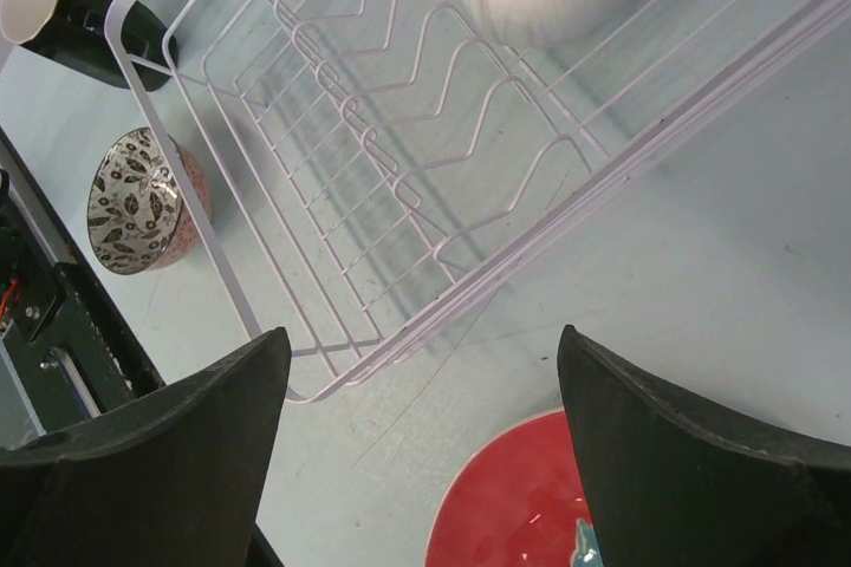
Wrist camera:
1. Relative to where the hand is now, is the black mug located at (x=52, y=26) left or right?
left
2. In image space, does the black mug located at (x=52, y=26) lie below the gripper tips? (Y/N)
N
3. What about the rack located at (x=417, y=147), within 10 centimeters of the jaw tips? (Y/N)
N
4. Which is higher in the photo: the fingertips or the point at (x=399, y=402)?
the fingertips
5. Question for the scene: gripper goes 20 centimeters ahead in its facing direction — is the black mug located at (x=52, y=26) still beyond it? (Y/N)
Y
